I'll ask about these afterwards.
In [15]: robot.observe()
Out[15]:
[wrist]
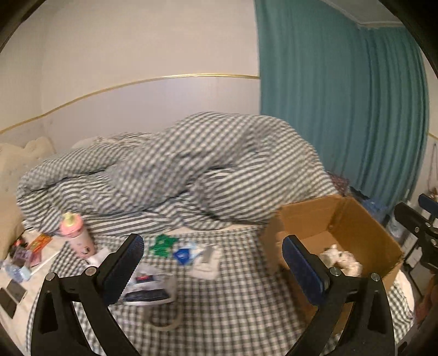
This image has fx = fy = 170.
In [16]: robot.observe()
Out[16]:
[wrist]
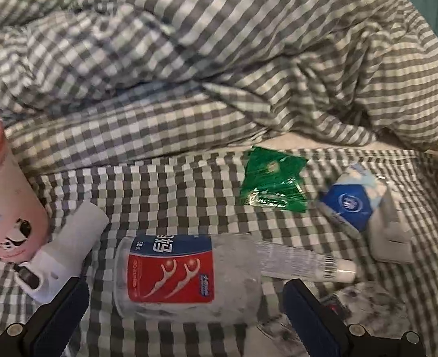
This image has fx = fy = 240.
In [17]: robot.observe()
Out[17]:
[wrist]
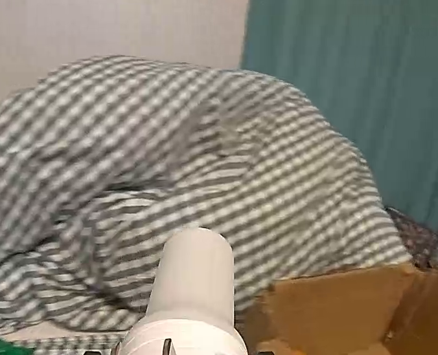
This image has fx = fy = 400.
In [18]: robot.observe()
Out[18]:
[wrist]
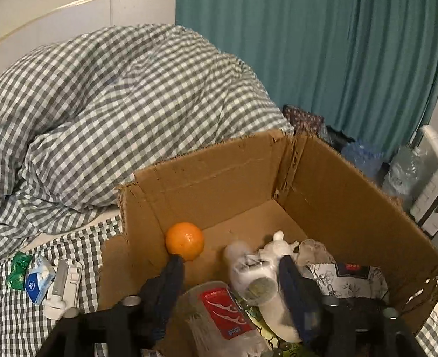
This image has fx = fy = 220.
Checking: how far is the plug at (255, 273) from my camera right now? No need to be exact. Approx. 0.19 metres.
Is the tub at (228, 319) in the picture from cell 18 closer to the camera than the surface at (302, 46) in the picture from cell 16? Yes.
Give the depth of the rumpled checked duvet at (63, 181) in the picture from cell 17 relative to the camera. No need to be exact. Approx. 0.42 metres.
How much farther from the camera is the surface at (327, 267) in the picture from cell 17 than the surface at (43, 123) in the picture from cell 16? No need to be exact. 0.37 metres.
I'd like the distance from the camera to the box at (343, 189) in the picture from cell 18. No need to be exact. Approx. 0.24 metres.
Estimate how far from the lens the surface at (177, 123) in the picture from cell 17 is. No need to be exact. Approx. 0.49 metres.
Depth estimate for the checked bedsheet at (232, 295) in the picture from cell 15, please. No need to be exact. Approx. 0.32 metres.
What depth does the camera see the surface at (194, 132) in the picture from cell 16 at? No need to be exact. Approx. 0.25 metres.
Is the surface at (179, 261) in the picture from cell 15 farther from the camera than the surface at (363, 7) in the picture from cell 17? No.
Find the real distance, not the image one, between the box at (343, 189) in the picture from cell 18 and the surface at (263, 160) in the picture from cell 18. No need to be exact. Approx. 0.12 metres.
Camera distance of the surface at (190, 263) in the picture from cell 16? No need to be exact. Approx. 0.12 metres.
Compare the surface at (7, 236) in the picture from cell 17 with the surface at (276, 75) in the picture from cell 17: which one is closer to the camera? The surface at (7, 236) in the picture from cell 17.
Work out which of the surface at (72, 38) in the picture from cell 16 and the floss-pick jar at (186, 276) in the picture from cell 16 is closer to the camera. The floss-pick jar at (186, 276) in the picture from cell 16.
